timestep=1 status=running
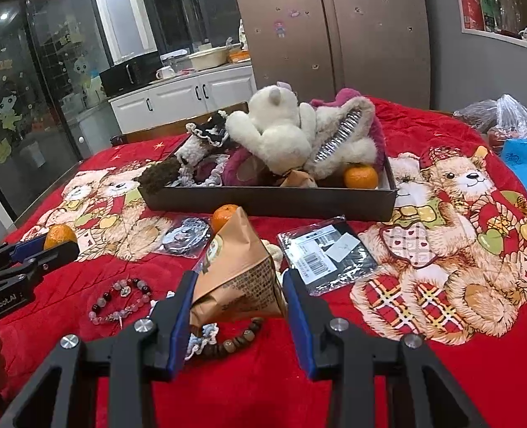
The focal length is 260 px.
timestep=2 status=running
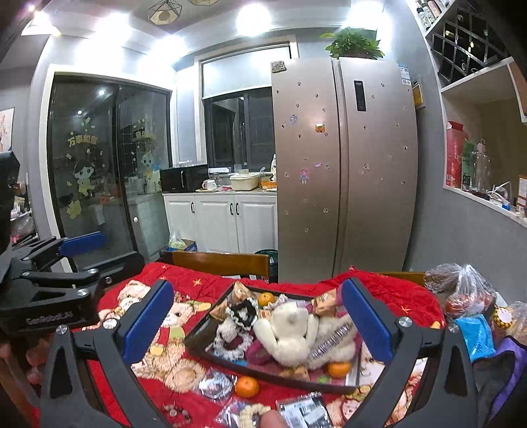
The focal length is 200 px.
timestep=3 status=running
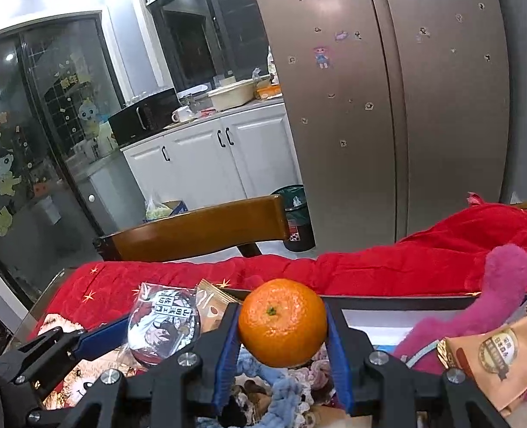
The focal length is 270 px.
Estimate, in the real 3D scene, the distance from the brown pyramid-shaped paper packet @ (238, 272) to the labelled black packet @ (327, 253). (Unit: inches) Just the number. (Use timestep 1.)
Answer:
5.7
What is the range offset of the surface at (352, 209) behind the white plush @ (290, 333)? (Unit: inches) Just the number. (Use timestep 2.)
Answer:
33.8
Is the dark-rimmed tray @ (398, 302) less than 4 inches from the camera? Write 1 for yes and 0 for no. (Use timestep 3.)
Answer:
0
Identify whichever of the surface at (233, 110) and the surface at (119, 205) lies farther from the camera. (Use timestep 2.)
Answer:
surface at (233, 110)
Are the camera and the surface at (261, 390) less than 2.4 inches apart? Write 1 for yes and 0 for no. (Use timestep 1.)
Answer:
0
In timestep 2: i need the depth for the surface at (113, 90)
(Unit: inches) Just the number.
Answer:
50.3
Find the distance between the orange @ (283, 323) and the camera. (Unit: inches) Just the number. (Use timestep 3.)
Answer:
3.6
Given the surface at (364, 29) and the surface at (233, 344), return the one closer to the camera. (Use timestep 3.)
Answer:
surface at (233, 344)
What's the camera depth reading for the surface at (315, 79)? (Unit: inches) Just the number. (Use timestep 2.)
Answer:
37.5
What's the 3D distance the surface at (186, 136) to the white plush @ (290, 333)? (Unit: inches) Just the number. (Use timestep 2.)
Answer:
95.6
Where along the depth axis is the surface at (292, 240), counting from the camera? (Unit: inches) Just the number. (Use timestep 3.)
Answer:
56.0
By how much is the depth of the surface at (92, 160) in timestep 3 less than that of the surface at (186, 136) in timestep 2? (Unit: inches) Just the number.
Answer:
18.2
